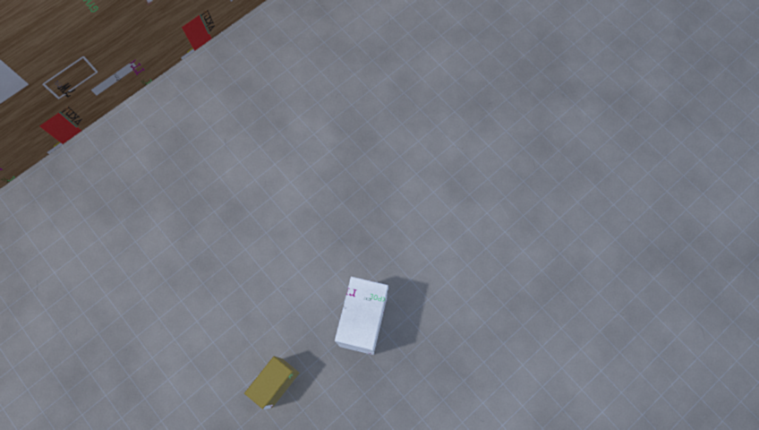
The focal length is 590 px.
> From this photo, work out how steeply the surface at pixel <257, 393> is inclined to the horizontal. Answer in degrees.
0
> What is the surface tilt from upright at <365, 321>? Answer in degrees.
90
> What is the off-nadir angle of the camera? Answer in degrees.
16
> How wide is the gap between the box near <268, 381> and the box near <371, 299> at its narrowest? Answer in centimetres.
4.4
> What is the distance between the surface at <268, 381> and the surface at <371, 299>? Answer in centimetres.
11.1
